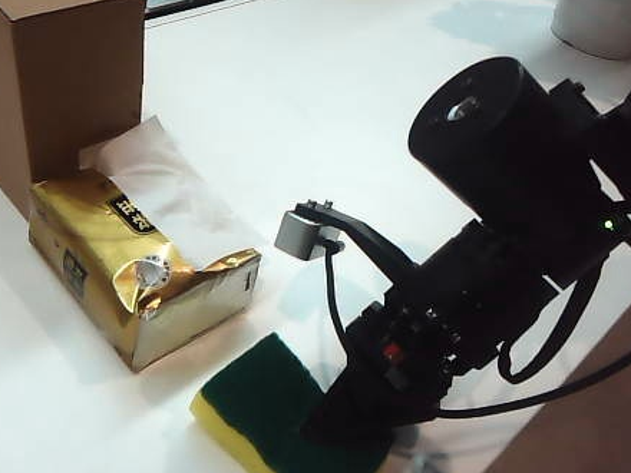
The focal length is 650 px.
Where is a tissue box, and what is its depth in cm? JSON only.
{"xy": [126, 273], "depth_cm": 39.3}
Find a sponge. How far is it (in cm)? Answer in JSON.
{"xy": [254, 407], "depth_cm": 37.2}
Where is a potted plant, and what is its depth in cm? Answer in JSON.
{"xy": [611, 7], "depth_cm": 81.8}
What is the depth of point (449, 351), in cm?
33.3
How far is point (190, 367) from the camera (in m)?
0.42
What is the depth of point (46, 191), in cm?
43.6
